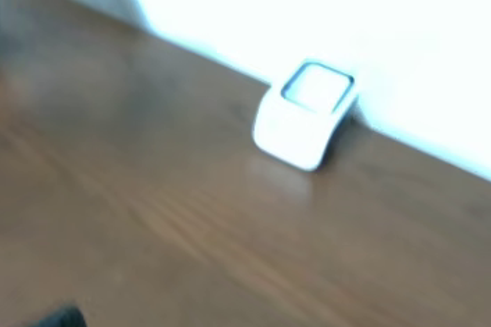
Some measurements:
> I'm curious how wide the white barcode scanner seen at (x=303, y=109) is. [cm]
Approximately 8.9cm.
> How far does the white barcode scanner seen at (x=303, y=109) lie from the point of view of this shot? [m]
0.510m.
